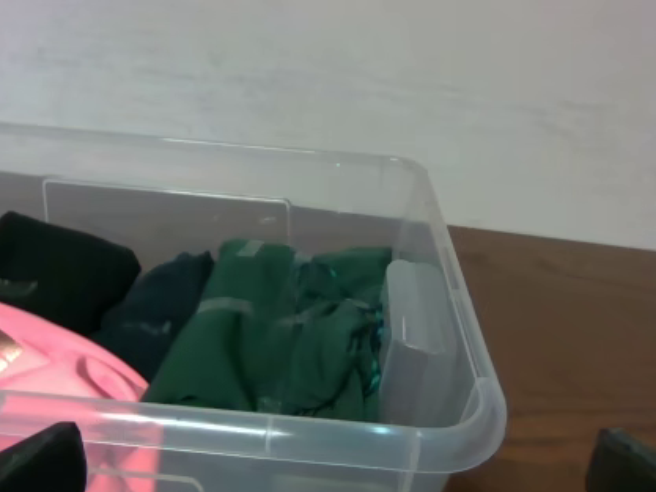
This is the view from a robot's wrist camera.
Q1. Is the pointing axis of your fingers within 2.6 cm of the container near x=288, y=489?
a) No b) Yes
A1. a

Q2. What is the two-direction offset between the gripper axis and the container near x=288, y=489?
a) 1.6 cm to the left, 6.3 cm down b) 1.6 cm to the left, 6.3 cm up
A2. a

